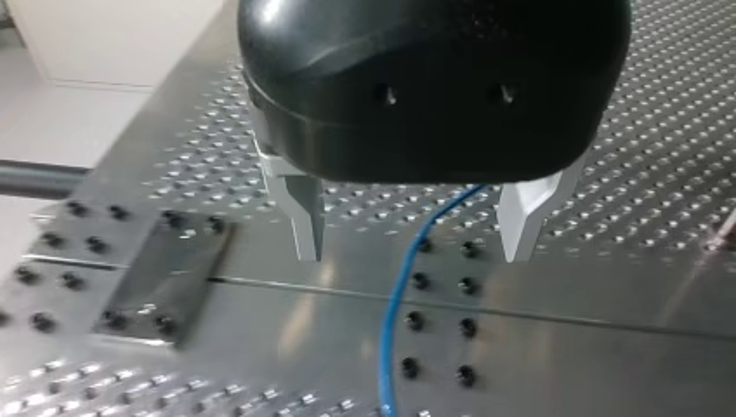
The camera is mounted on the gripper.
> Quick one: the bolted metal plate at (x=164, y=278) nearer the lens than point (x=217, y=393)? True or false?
false
